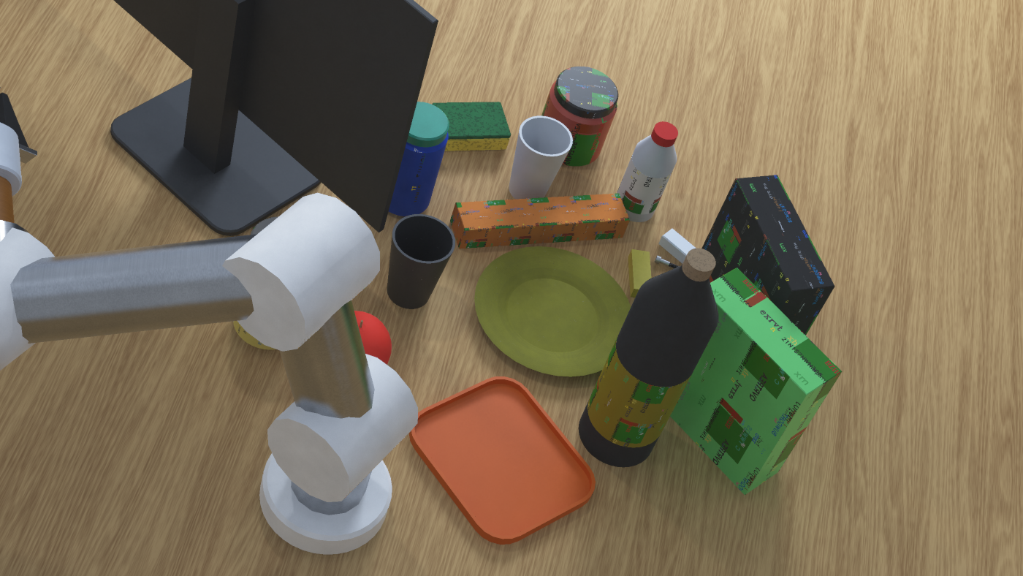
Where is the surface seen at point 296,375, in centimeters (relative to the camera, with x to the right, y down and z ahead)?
(-20.2, 8.2, 161.5)

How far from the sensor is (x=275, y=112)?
6.333 feet

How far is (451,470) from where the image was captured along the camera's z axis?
1.853m

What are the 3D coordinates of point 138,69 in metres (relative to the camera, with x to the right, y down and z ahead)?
(-0.460, -0.269, 2.122)

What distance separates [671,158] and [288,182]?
461mm

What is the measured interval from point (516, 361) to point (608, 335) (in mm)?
126

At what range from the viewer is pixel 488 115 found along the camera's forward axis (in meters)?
2.171

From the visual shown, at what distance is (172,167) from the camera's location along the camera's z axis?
2.022 m

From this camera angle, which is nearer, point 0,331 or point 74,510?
point 0,331

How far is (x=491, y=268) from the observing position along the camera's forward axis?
203.1 cm

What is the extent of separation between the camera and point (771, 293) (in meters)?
1.879

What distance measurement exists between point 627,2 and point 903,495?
2.713 feet

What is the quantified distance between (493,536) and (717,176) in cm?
66.0

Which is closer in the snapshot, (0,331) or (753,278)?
(0,331)

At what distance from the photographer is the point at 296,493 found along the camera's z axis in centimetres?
174.8

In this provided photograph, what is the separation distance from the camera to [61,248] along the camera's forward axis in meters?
1.924

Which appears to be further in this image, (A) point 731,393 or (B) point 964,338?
(B) point 964,338
